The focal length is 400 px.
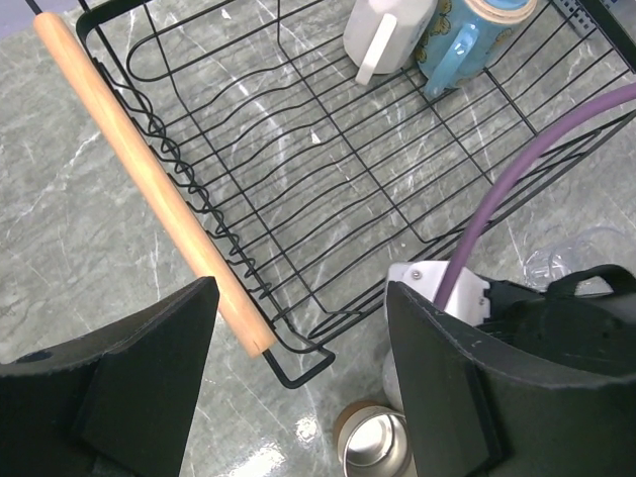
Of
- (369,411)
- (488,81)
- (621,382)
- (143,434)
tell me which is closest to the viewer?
(621,382)

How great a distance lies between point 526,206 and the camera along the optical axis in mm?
494

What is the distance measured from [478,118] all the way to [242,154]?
1.001ft

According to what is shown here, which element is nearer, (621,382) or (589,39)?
(621,382)

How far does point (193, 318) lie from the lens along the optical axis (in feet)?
0.40

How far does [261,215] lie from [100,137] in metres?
0.20

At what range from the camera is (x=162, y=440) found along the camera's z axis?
0.324 feet

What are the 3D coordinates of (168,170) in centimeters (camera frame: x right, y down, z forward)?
(-16.4, -7.5, 43.3)

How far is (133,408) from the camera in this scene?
83 millimetres

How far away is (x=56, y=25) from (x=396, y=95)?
0.37 metres

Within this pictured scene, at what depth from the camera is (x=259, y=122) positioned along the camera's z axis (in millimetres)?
458

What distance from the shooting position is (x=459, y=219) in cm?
47.5

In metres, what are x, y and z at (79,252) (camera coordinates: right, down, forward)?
(-0.247, 0.014, 0.406)

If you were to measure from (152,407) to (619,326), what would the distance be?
0.17m

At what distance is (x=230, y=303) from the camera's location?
0.722ft

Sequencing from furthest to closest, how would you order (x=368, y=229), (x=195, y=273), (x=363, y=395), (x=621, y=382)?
(x=368, y=229) > (x=363, y=395) > (x=195, y=273) > (x=621, y=382)

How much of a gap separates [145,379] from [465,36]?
41.9cm

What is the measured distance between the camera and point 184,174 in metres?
0.44

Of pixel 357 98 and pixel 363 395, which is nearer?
pixel 363 395

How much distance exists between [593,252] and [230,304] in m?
0.48

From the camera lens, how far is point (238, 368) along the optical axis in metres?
0.40

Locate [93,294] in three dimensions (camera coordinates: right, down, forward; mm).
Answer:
(-229, 57, 399)

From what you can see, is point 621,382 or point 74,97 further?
point 74,97
